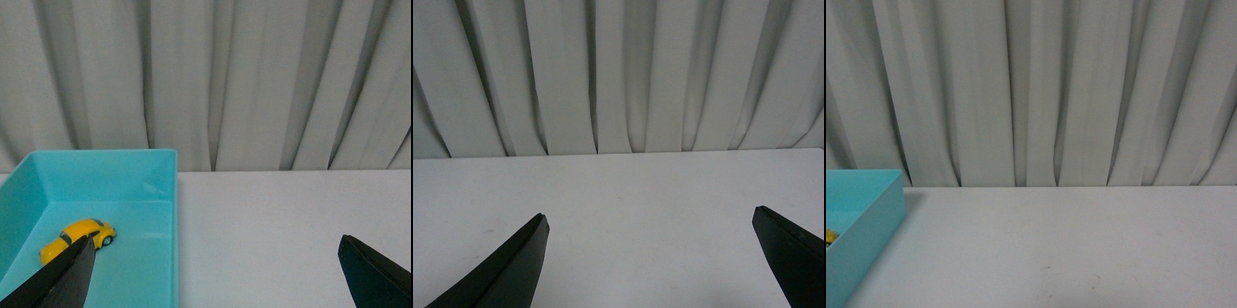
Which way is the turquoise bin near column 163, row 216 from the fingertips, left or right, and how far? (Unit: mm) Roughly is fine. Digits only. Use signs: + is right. -43
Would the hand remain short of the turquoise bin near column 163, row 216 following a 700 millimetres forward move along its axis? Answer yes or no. No.
